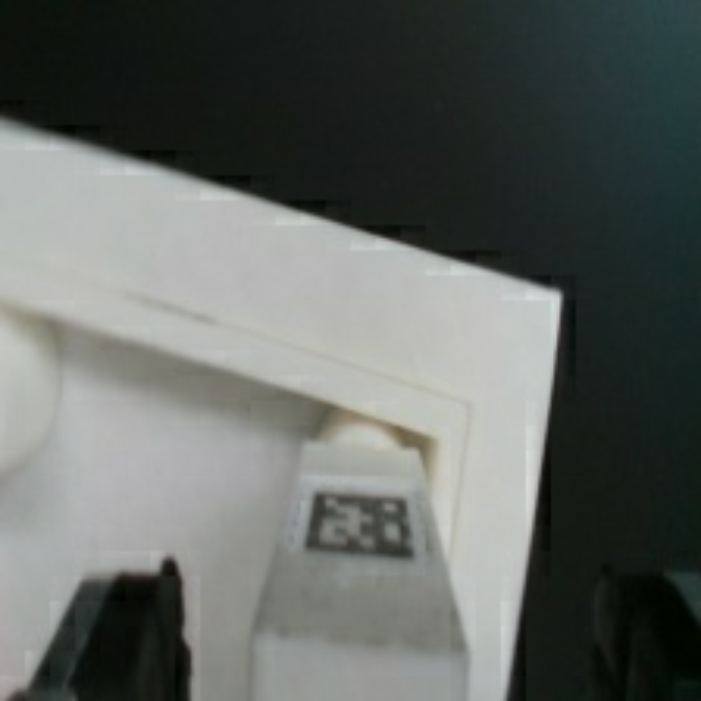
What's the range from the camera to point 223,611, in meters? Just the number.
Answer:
0.163
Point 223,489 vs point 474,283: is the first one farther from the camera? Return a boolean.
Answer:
True
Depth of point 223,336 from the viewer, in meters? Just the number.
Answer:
0.131
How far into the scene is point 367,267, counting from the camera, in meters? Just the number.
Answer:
0.129
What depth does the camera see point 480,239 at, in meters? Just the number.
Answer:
0.156
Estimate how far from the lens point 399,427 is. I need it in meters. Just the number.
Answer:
0.134
